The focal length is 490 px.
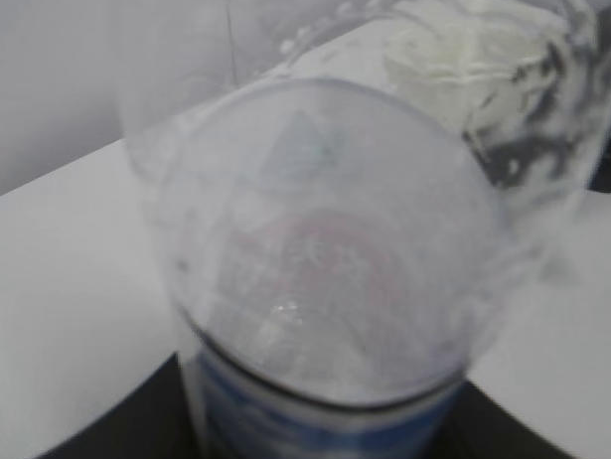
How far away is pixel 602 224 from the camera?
30.6cm

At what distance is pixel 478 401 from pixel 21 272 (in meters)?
0.27

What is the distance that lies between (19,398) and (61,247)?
9.8 cm

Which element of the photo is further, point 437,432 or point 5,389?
point 5,389

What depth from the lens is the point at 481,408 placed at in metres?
0.08

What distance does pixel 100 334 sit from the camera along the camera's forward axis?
24.0 centimetres

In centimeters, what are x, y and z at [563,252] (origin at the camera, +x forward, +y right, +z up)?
(28.7, 14.9, -1.3)

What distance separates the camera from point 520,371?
223mm

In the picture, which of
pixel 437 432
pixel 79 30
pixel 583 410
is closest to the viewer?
pixel 437 432

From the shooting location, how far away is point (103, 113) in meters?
0.39

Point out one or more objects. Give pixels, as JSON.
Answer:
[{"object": "bottle", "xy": [332, 257]}]

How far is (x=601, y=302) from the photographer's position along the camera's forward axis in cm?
25.7

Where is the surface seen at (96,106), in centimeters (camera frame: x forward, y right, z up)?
(37.7, -16.2, 9.5)

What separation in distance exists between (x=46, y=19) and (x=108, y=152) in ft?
0.32

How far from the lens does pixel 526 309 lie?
10.06 inches

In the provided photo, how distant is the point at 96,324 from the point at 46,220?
0.10 m

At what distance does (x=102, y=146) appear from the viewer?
396 mm

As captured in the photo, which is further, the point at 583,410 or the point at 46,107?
the point at 46,107
